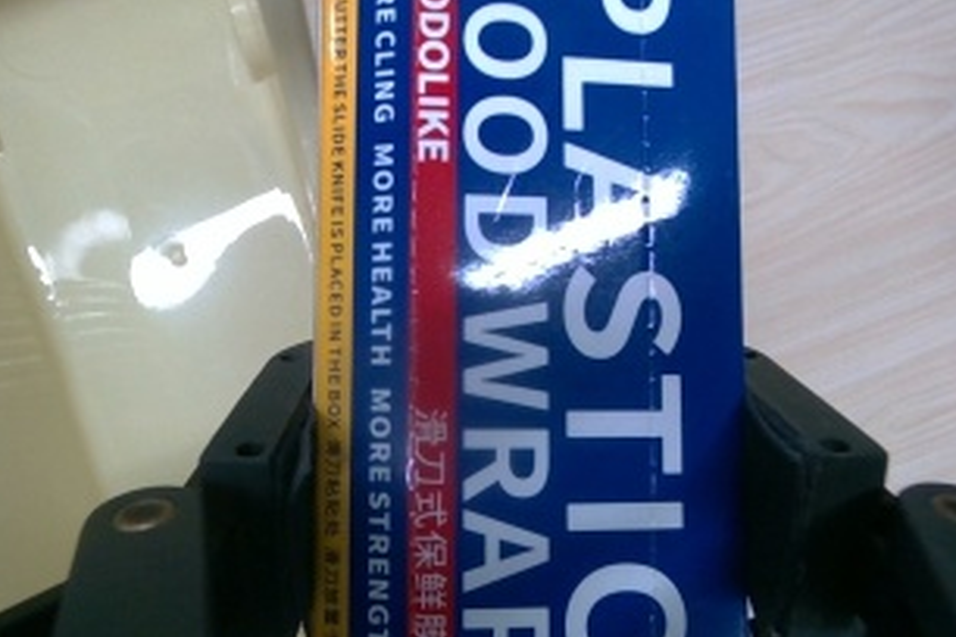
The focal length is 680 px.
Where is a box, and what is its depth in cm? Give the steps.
Position in the image: (526, 332)
Endpoints: (317, 343), (738, 343)
Span in pixels = 738 - 317 = 421 px
True span: about 5.4 cm
Depth = focal length * true span / span in pixels = 680 * 5.4 / 421 = 8.7 cm
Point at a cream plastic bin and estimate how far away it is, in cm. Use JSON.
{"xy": [48, 117], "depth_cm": 32.0}
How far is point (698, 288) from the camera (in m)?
0.09
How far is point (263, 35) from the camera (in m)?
0.33
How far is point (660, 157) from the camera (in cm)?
8.8
